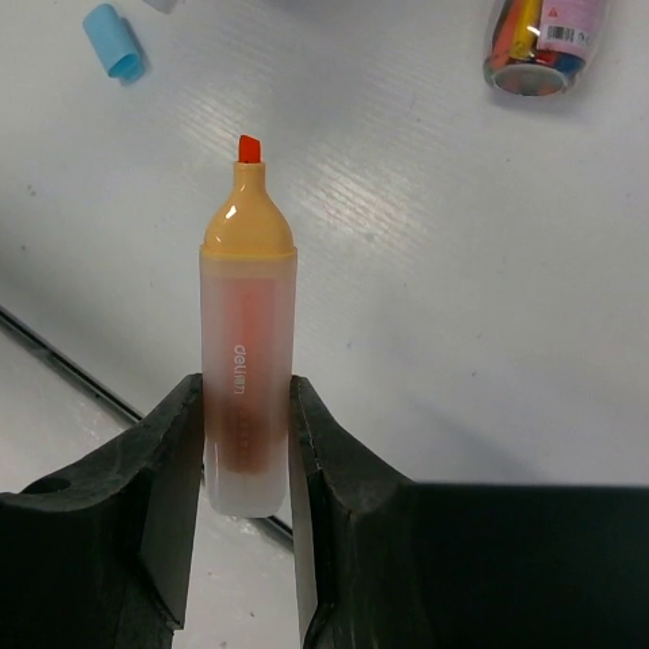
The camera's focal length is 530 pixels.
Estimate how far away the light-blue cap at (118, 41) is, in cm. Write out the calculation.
True span ≈ 2.6 cm
Opposite edges: (96, 53), (132, 35)
Span in the image = √((132 − 96)² + (53 − 35)²) = 40 px
Depth = focal length × true span / span in the image = 530 × 2.6 / 40 = 34.5 cm
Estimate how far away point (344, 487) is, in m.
0.074
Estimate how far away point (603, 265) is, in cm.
26.2
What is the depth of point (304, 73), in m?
0.303
